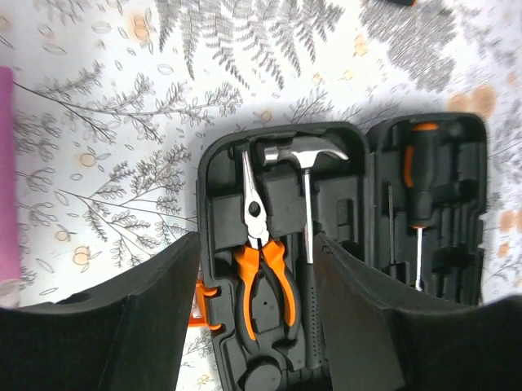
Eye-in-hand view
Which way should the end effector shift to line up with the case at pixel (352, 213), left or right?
Easy: right.
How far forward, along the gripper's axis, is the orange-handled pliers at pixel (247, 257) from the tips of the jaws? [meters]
About 0.040 meters, forward only.
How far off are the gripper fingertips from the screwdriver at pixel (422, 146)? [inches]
Around 8.3 inches, I'd say.
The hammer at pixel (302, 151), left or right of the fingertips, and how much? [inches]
Estimate: 1.4 inches right.
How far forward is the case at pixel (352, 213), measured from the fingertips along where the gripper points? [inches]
3.3 inches or so.
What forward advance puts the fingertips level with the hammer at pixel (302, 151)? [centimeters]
About 10.6 centimeters, forward only.
